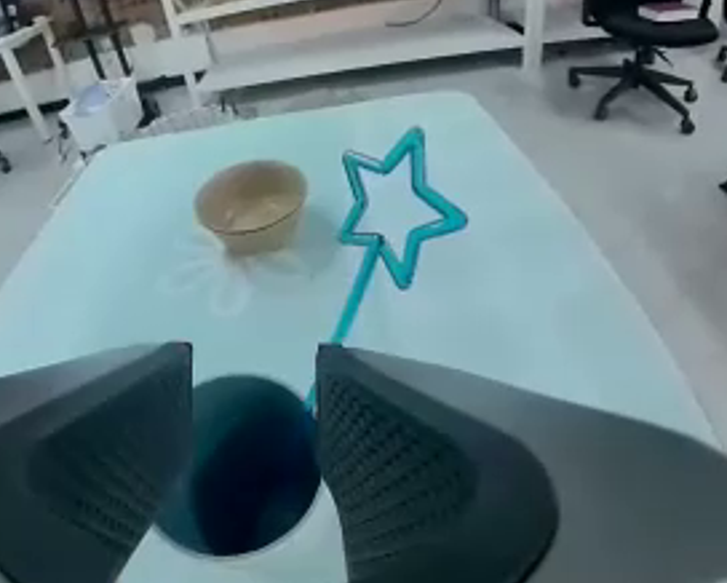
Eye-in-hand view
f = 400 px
The distance from the camera to the spot at 287,362 is thirty-two centimetres.
The distance from the camera to the spot at 244,70 is one hundred ninety-seven centimetres.
The distance from the camera to the spot at 538,284 is thirty-six centimetres.
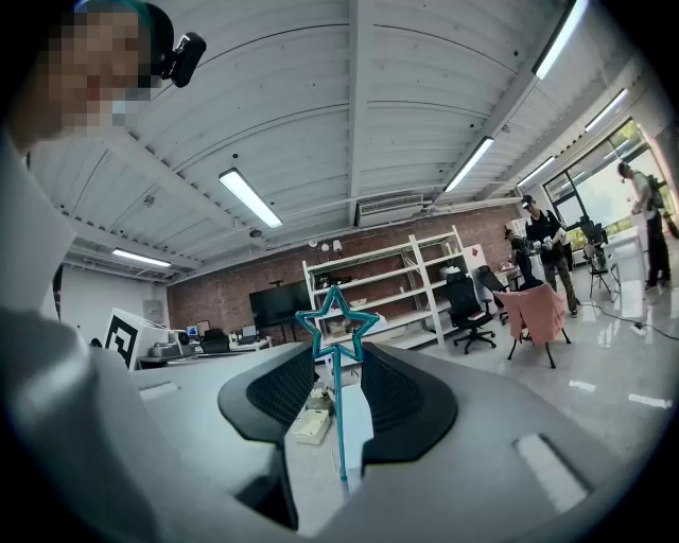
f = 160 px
The distance from the camera to the spot at 328,184 is two hundred fourteen centimetres.
The distance from the camera to the spot at 321,221 is three hundred twenty-three centimetres.
The distance from the camera to the spot at 473,234 is three hundred twenty-one centimetres.
